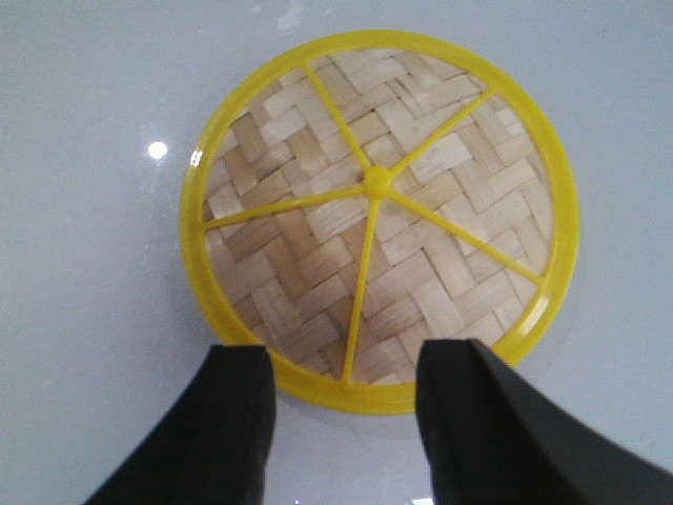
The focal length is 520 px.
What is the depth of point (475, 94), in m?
0.30
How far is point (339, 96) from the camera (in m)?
0.29
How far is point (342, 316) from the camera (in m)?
0.26
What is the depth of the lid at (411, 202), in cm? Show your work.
Real size ≈ 22.1 cm
Endpoints: (199, 301), (558, 135)
Apparent size = sqrt((558 - 199)^2 + (301 - 135)^2) = 396 px
Distance from the camera = focal length * real size / apparent size = 520 * 22.1 / 396 = 29.0 cm
